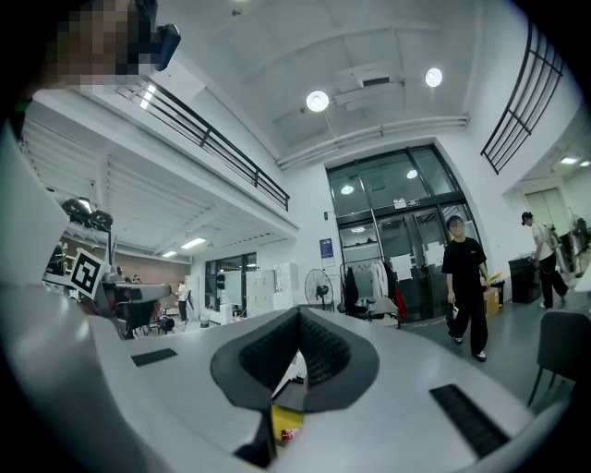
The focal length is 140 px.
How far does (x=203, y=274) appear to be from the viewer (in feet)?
17.64

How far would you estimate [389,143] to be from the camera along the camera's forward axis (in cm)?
326.2

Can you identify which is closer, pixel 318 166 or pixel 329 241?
pixel 329 241

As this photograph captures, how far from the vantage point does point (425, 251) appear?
2.60 meters

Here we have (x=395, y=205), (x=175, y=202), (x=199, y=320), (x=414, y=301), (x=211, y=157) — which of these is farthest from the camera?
(x=199, y=320)

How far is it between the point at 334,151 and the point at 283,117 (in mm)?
1946

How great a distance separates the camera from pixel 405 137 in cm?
305.2

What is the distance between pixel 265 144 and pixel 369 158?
10.678ft

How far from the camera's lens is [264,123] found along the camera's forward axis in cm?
354.5

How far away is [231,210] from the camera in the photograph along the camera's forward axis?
2.11 metres

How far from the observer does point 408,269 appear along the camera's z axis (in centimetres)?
273.1

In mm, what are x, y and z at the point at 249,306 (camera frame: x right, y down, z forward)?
(-1273, 1803, 3398)

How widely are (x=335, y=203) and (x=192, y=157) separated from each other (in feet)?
11.54

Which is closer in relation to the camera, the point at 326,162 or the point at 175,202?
the point at 175,202

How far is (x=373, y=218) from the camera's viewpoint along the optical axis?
3.28 m

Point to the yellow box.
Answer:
(287, 424)

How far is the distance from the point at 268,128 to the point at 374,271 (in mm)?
4963

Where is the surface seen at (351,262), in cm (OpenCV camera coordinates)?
(124.1, 56.4, 309.0)
